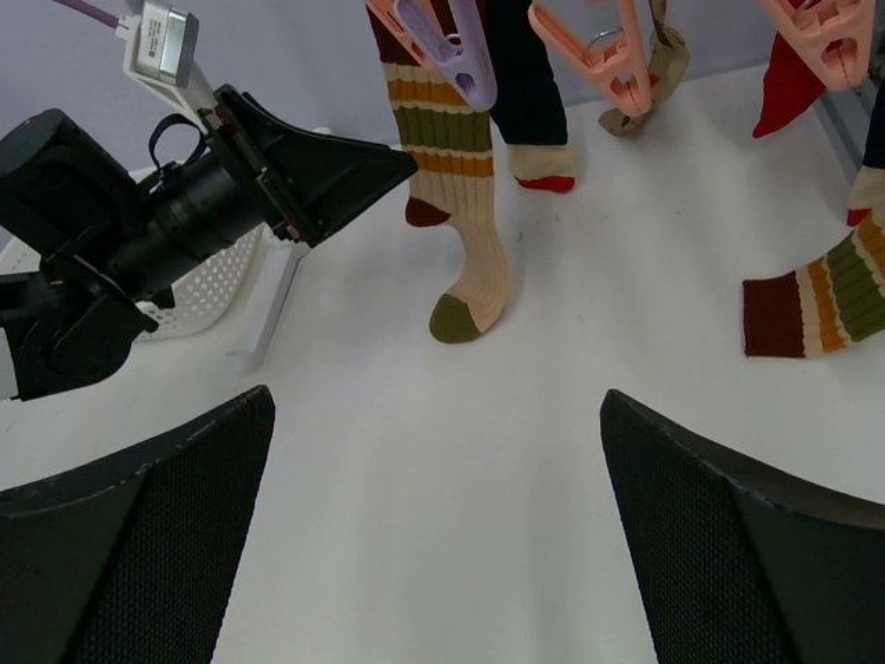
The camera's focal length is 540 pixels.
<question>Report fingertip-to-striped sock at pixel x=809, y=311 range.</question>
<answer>I'd put it at 37.0 centimeters.</answer>
